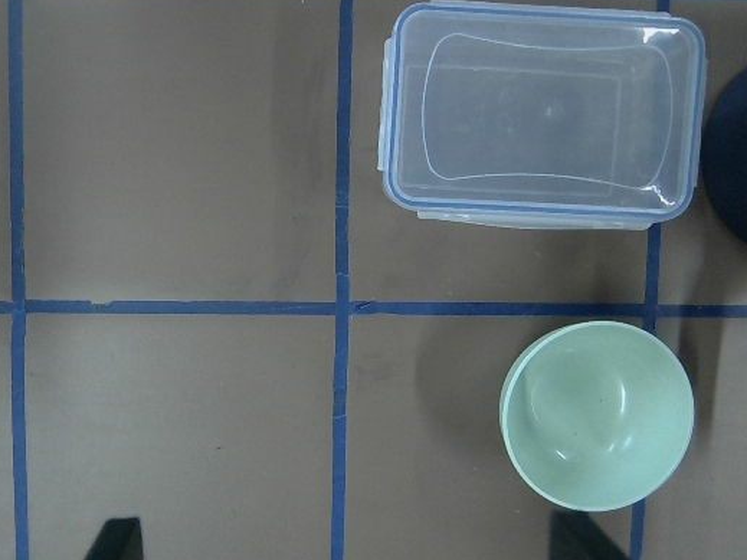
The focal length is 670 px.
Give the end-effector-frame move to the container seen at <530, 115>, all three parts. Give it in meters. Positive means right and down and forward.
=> (0.142, -0.138, 0.293)
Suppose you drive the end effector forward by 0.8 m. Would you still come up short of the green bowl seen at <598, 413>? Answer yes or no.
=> no
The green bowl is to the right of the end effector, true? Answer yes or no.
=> yes
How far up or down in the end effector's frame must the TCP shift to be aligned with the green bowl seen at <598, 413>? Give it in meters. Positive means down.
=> 0.078
